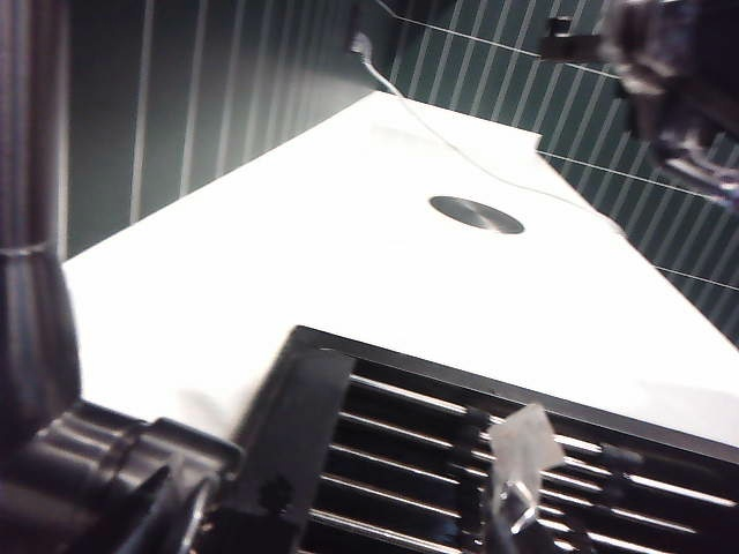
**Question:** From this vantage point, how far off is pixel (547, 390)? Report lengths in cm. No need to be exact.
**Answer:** Looks like 42 cm.

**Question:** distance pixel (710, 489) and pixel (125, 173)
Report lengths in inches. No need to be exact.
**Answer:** About 18 in.

